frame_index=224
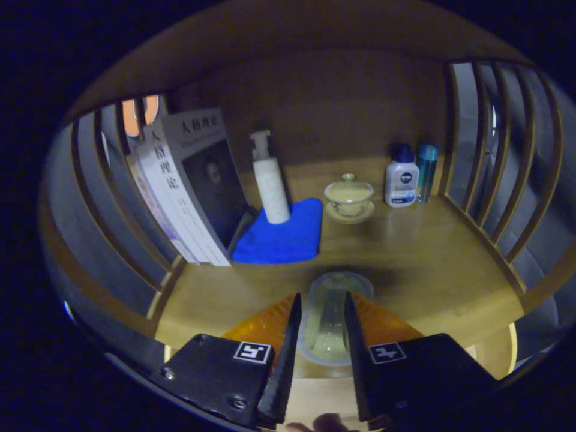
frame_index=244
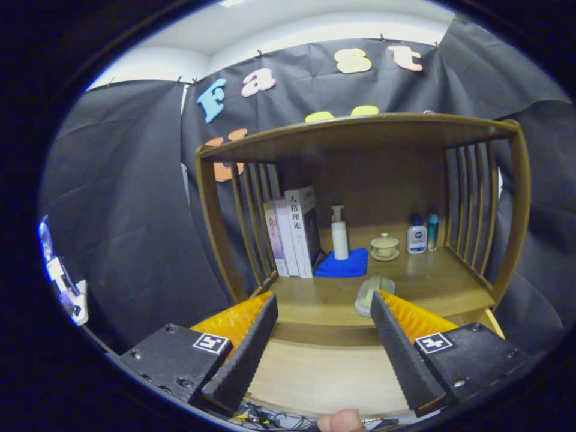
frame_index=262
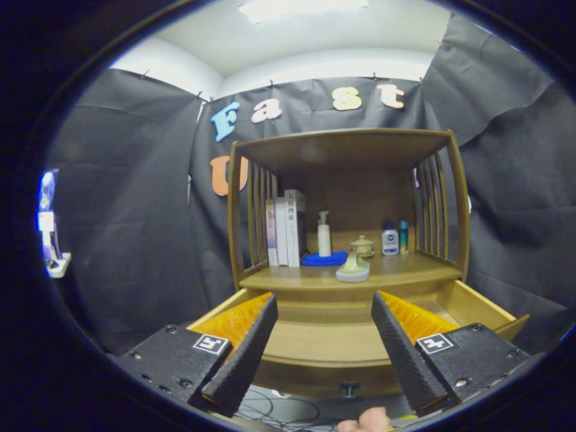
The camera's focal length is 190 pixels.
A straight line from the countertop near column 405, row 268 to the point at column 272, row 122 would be 123 centimetres long.
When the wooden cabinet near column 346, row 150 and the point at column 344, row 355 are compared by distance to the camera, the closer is the point at column 344, row 355.
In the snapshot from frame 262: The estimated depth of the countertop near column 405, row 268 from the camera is 43 centimetres.
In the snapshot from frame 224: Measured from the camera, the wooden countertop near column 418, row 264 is 21 centimetres away.
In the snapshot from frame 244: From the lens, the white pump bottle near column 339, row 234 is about 55 centimetres away.
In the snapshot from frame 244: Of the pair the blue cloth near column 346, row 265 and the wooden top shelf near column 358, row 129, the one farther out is the blue cloth.
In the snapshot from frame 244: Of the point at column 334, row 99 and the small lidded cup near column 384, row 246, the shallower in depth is the small lidded cup near column 384, row 246.
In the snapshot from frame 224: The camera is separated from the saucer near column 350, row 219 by 31 centimetres.
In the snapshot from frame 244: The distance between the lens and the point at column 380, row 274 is 44 centimetres.
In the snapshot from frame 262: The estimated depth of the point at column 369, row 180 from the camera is 68 centimetres.
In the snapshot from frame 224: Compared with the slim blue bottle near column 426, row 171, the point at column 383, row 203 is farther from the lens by 6 centimetres.
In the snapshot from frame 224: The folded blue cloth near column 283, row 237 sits 30 centimetres from the camera.
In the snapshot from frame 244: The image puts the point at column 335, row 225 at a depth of 55 centimetres.
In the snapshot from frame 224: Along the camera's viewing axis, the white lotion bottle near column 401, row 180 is 29 centimetres out.
